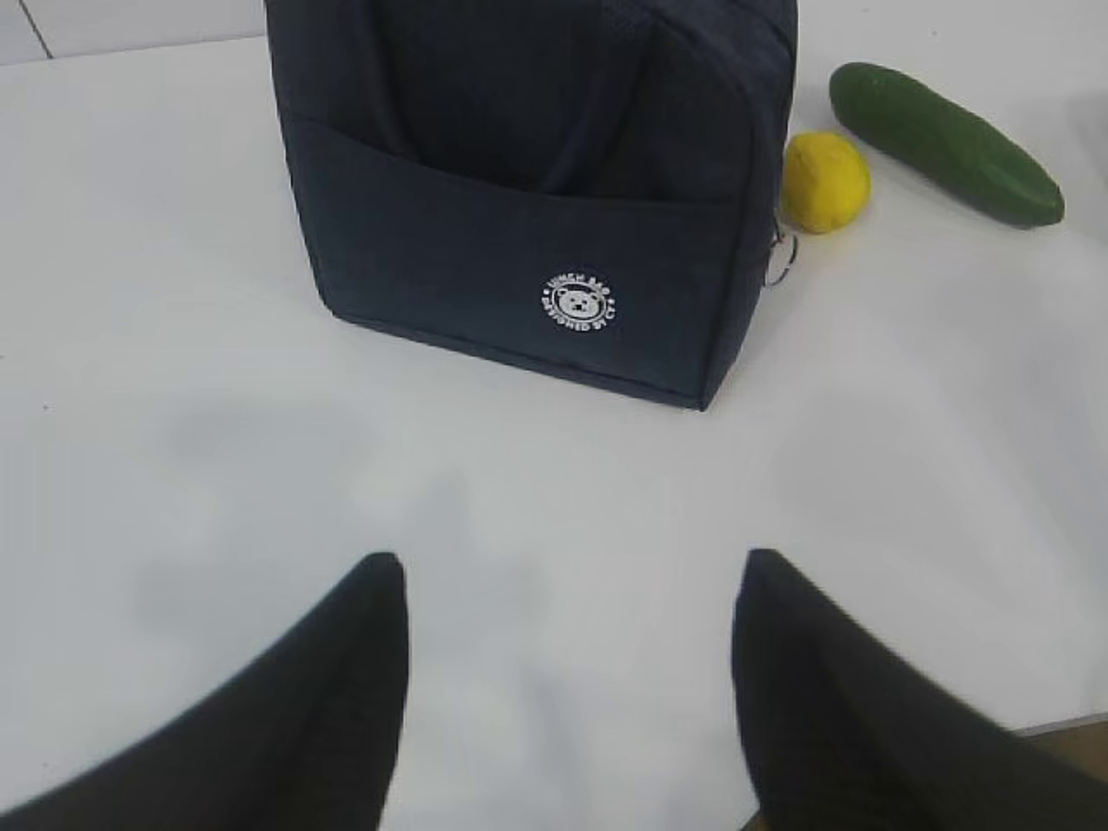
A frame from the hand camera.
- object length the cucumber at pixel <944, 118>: 0.167m.
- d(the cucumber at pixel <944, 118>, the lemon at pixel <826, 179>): 0.093m.
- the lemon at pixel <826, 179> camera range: 0.487m.
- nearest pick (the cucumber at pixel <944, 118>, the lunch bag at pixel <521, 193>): The lunch bag.
